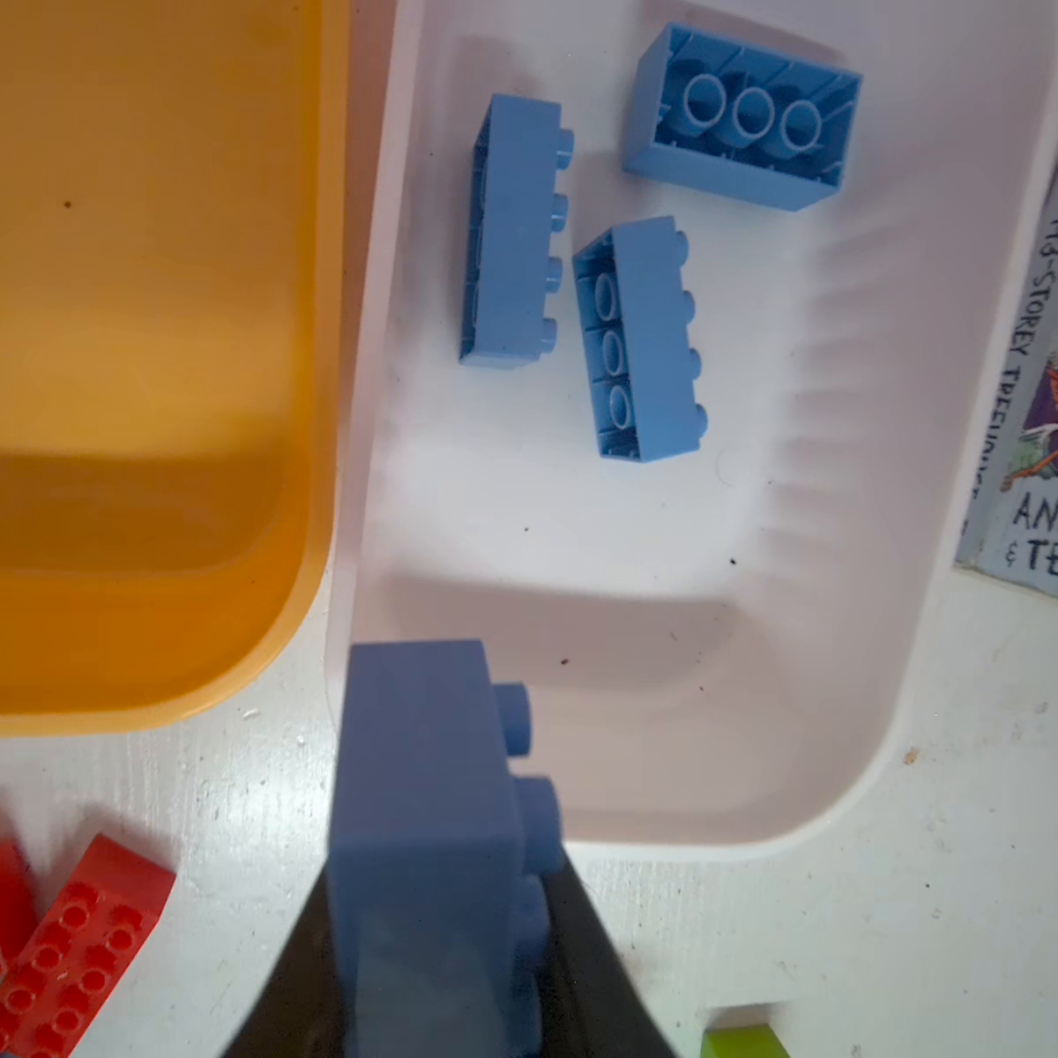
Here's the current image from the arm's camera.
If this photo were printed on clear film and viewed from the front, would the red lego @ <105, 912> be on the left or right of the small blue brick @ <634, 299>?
left
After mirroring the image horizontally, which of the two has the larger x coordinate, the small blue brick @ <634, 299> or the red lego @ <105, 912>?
the red lego
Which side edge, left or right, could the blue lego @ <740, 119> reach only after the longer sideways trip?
left
